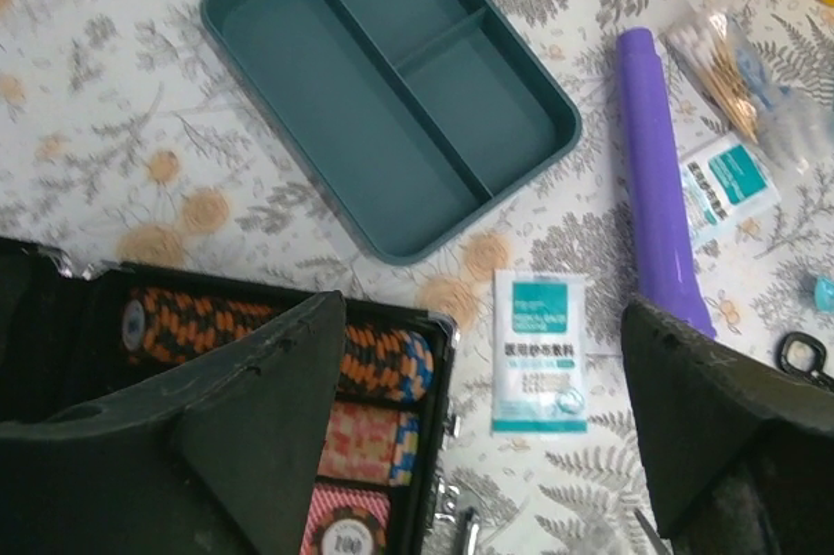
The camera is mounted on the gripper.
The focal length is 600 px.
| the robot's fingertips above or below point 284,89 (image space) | below |
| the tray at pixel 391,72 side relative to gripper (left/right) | left |
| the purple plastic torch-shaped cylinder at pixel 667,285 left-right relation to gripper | right |
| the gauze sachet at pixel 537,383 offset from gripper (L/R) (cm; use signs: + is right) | 3.4 |
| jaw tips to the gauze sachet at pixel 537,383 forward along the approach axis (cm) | 8.3 |
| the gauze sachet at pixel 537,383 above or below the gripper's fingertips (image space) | below |
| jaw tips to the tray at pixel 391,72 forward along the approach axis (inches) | 9.3 |
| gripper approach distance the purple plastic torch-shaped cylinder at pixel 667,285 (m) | 0.122 |
